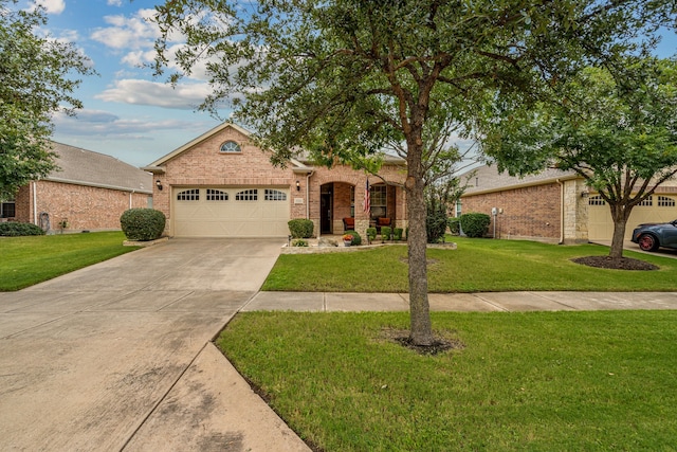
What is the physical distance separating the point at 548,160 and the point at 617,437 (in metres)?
10.5

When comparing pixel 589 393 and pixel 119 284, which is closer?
pixel 589 393

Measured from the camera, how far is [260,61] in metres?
4.98

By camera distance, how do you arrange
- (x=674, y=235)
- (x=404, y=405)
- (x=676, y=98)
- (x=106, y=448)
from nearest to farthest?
(x=106, y=448)
(x=404, y=405)
(x=676, y=98)
(x=674, y=235)

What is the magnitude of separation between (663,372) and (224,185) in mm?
14963

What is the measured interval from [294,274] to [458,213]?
21.7m

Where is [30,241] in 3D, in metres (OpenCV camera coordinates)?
(-13.82, 0.71, 15.41)

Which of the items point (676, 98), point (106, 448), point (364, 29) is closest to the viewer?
point (106, 448)

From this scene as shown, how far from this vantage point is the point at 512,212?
66.1 ft

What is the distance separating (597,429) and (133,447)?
3.58 metres

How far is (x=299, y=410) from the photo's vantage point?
2.98 meters

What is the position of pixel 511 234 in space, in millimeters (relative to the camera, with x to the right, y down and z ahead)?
(10092, 494, 20062)

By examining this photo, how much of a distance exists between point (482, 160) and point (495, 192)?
488 inches

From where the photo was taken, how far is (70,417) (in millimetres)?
2902

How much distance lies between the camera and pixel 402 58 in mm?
4422

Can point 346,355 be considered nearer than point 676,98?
Yes

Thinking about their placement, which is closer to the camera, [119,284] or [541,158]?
[119,284]

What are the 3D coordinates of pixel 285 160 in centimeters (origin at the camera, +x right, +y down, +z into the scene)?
(-96, -117, 615)

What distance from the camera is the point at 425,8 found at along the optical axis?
339cm

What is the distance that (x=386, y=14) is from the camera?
3443 millimetres

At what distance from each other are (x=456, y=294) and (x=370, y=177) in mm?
8575

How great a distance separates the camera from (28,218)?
18.6 m

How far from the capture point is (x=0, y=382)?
3.48 meters
